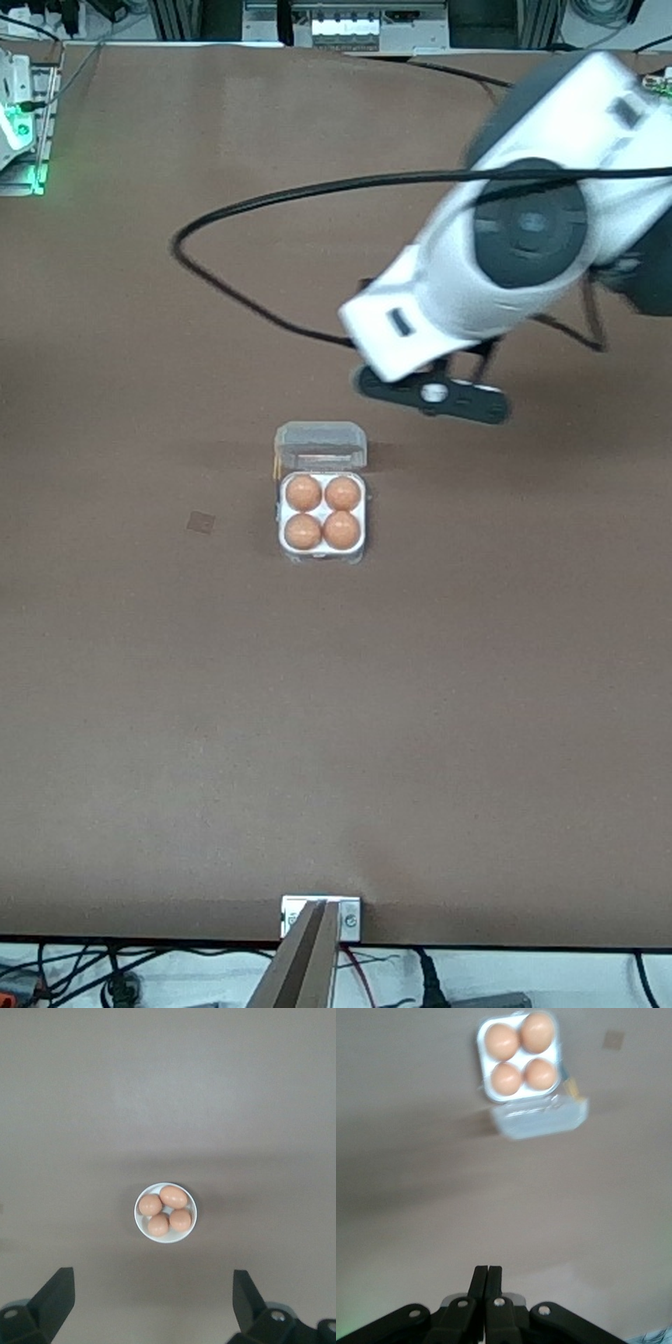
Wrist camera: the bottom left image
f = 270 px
What is the distance between the camera and the bowl @ <138, 1211>?
[A] 527mm
[B] 854mm
[A]
Quick one: depth of the spot at <246, 1217>?
[A] 557mm
[B] 980mm
[C] 317mm
[D] 180mm
[A]
How far does the spot at <299, 1022> lie from the point of view of this shot?
[A] 482mm
[B] 791mm
[A]
I'd like to know the distance between the spot at <47, 1118> and the bowl @ <138, 1211>.
[A] 591mm
[B] 261mm
[C] 393mm
[D] 889mm
[B]
closer one? the spot at <55, 1282> / the spot at <200, 1068>
[A] the spot at <200, 1068>
[B] the spot at <55, 1282>
[B]
Give me the range from the camera to the spot at <227, 1028>.
[A] 492mm
[B] 233mm
[C] 1039mm
[A]
Distance of the spot at <47, 1118> from the lens?
[A] 340mm
[B] 545mm
[B]
What distance is there between the spot at <55, 1282> and the spot at <189, 1182>?
[A] 433mm
[B] 4437mm
[C] 2042mm
[D] 940mm
[A]
